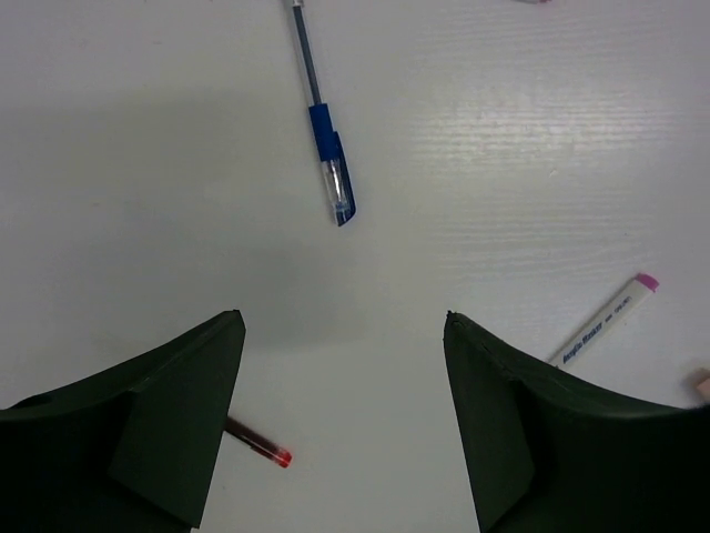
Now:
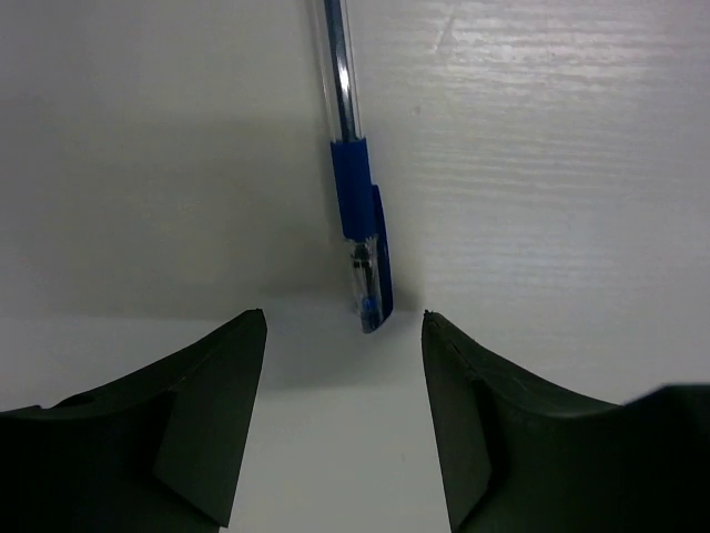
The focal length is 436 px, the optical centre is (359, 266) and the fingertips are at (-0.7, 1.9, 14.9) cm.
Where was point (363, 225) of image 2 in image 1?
[328, 154]
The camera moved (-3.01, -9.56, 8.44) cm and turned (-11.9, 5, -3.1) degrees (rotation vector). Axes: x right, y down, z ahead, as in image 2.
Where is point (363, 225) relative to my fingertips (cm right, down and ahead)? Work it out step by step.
Match in image 1: (328, 154)
Lens distortion: small
Without the rotation = (328, 154) rotated by (11.9, -5, 3.1) degrees = (294, 46)
Parallax in y = 46 - 225 = -179 px
Pixels from centre = 46 - 266 = -220 px
Depth = (focal length * move down - pixels from centre * move ahead) / parallax = (436 * (-9.56) - (-220) * 8.44) / (-179) = (-4168.16 - (-1856.8)) / (-179) = -2311.36 / (-179) = 12.9 cm
Right of the camera = (x - centre x) * depth / focal length = (363 - 359) * 12.9 / 436 = 0.1 cm
Down from the camera = (y - centre y) * depth / focal length = (225 - 266) * 12.9 / 436 = -1.2 cm
From the fingertips = (right, down, depth) - fingertips = (0.1, -1.2, 12.9) - (-0.7, 1.9, 14.9) = (0.8, -3.1, -2.0) cm
Between the fingers? no
